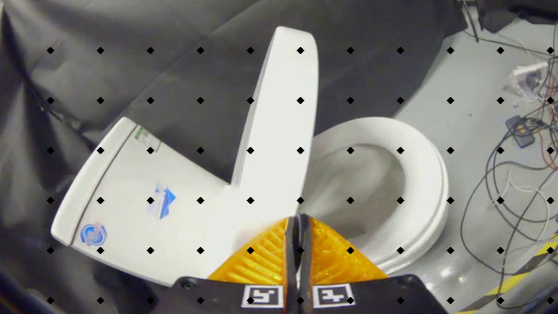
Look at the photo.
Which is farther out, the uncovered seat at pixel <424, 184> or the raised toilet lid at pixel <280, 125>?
the uncovered seat
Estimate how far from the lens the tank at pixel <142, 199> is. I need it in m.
~0.383 m
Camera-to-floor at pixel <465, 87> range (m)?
~0.694 m
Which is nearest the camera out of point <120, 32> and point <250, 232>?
point <250, 232>
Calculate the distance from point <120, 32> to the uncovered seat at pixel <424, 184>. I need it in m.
~0.805 m
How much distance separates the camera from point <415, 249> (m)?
~0.269 m
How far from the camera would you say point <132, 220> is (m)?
~0.342 m
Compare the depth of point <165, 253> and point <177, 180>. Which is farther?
point <177, 180>
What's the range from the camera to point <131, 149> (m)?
~0.420 m
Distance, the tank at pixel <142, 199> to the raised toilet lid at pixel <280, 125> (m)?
~0.365 m
